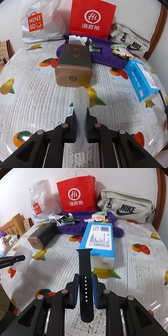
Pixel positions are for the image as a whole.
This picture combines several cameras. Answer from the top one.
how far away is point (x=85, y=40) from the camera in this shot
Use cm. ~28 centimetres.
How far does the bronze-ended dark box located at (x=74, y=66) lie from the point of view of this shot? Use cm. ~16 centimetres.
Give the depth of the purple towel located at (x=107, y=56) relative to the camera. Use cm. ~26 centimetres.
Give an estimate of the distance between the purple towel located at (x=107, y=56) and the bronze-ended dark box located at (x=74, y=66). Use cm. ~16 centimetres.
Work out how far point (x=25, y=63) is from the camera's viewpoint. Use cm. ~23 centimetres.
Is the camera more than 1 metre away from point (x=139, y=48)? No.
